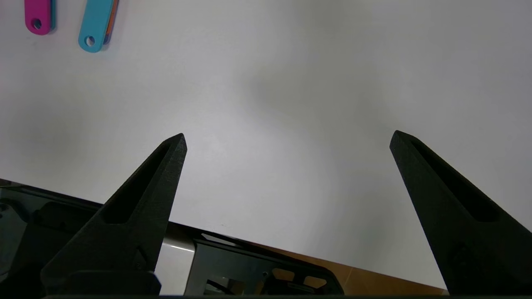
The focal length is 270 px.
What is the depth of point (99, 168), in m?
0.278
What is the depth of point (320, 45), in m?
0.262
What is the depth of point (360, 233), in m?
0.306
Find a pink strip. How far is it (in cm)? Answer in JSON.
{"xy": [39, 22], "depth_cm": 24.4}
